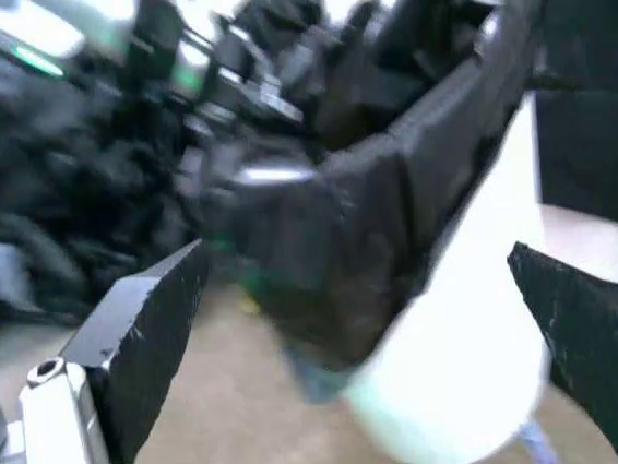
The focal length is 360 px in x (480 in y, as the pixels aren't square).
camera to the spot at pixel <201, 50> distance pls 12.3 in
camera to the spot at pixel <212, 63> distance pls 12.6 in
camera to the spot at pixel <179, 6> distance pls 11.9 in
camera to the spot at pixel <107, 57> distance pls 11.7 in
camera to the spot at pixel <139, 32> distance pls 11.7 in
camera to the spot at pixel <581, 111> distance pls 15.8 in
